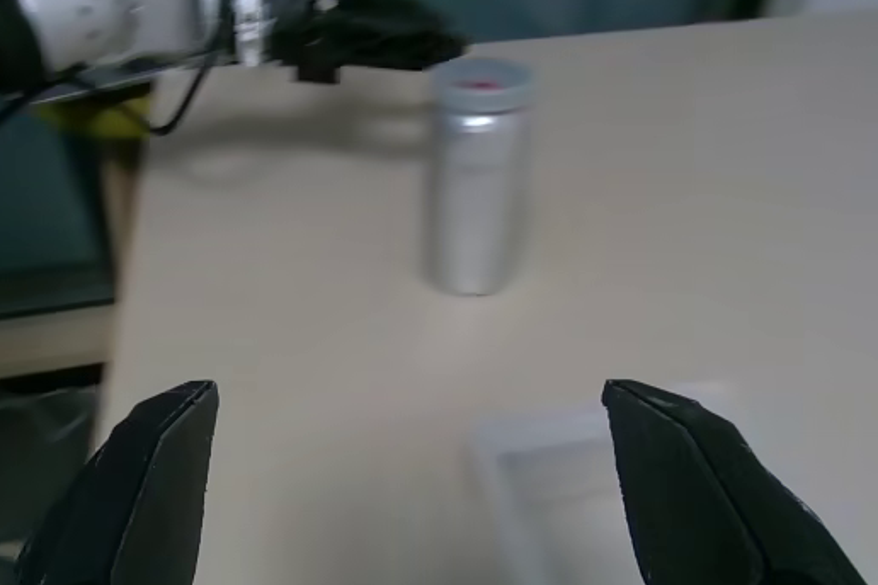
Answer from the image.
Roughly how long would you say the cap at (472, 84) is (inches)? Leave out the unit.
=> 1.9
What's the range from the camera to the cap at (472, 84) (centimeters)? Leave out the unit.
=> 31.9
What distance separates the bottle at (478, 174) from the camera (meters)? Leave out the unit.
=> 0.342
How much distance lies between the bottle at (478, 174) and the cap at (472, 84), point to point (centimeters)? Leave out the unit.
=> 4.4
